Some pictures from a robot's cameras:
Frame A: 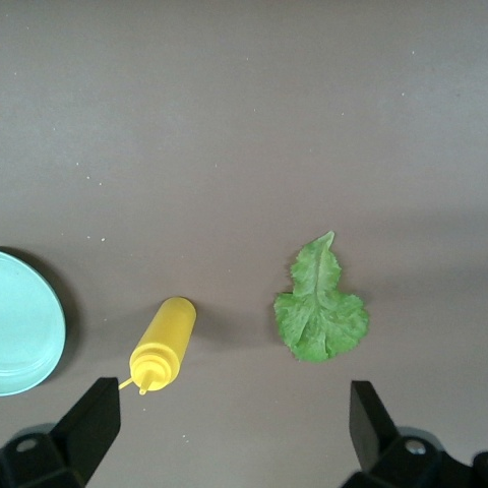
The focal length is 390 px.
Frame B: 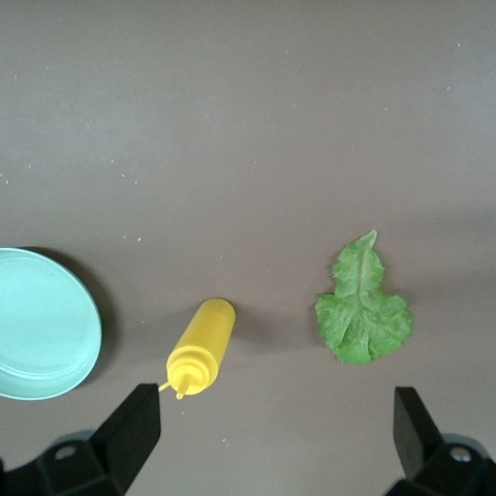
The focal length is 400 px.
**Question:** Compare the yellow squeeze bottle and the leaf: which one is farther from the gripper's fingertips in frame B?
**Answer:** leaf

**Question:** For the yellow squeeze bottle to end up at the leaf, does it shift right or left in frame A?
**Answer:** right

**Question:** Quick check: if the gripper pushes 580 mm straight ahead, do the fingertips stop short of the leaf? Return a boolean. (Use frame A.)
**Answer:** false

